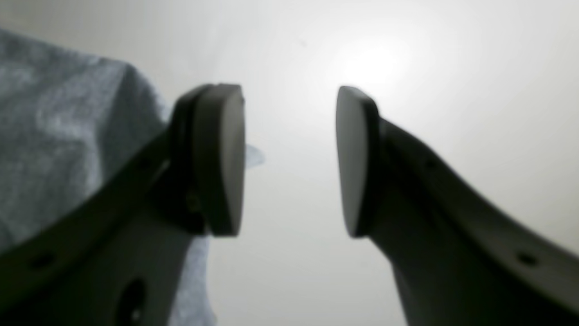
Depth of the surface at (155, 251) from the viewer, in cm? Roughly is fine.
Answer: 8 cm.
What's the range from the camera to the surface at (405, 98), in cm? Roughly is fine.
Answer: 32 cm.
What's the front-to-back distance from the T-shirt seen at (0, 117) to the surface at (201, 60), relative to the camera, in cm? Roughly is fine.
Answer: 7 cm.
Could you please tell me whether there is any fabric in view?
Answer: Yes, there is a piece of fabric in view.
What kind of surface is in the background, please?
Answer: A plain, pale, smooth surface.
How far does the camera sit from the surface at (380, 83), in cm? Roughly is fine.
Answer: 30 cm.
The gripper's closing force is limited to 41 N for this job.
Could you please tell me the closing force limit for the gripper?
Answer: The gripper's closing force limit is 41 N.
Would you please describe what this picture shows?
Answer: Two dark gripper fingers reach in over a plain pale surface, with a crumpled blue-grey cloth on the left.
